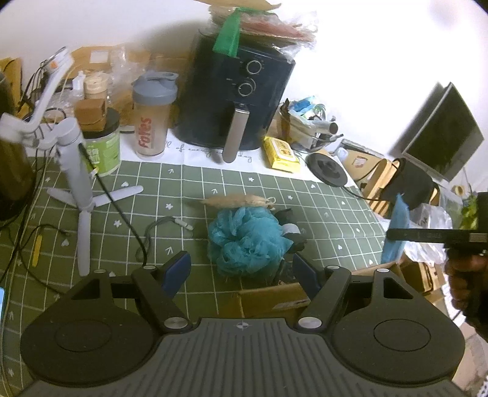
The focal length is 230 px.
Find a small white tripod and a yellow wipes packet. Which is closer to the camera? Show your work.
Small white tripod: at (82, 195), depth: about 29.9 cm
Yellow wipes packet: at (281, 154), depth: about 60.3 cm
Depths: 29.9 < 60.3
Answer: small white tripod
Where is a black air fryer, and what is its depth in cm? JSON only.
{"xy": [235, 92], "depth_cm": 44.9}
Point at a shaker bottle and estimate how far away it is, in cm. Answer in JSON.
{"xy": [152, 116], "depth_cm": 39.7}
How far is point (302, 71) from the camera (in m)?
0.772
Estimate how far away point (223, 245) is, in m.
0.350
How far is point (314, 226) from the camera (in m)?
0.521
